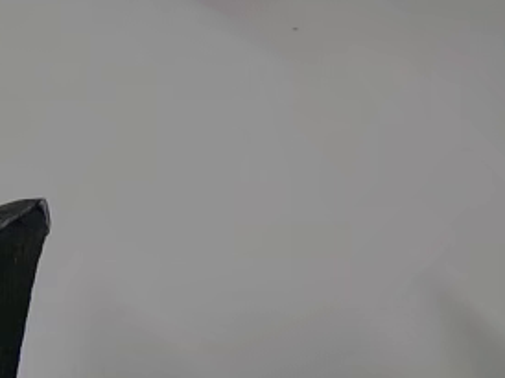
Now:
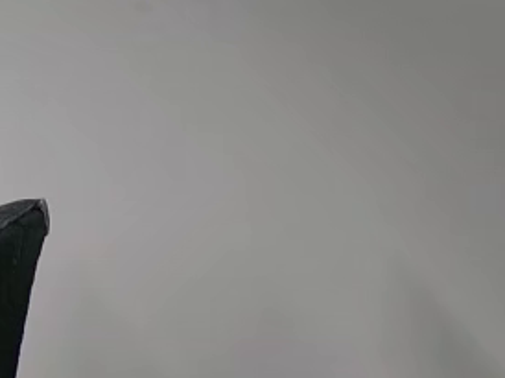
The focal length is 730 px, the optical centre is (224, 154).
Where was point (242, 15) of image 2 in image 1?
[341, 29]
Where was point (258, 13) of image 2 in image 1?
[356, 25]
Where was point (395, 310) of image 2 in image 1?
out of view
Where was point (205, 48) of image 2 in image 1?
[313, 64]
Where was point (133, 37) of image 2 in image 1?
[244, 64]
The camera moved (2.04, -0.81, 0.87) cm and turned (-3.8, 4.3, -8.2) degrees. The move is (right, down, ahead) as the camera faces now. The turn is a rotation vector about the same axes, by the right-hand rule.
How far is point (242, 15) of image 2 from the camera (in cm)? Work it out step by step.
Same point in image 1: (341, 29)
Lens distortion: small
With the camera's turn undone = (341, 29) rotated by (3.8, -4.3, 8.2) degrees = (307, -6)
Shift in x = 307 - 242 = 65 px
Pixels from centre = 307 - 224 = 83 px
Depth = (focal length * move right - pixels from centre * move ahead) / shift = (730 * 2.04 - 83 * 0.87) / 65 = (1489.2 - 72.21) / 65 = 1416.99 / 65 = 21.8 cm
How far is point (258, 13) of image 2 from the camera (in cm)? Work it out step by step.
Same point in image 1: (356, 25)
Lens distortion: small
With the camera's turn undone = (356, 25) rotated by (3.8, -4.3, 8.2) degrees = (322, -7)
Shift in x = 322 - 258 = 64 px
Pixels from centre = 322 - 224 = 98 px
Depth = (focal length * move right - pixels from centre * move ahead) / shift = (730 * 2.04 - 98 * 0.87) / 64 = (1489.2 - 85.26) / 64 = 1403.94 / 64 = 21.9 cm
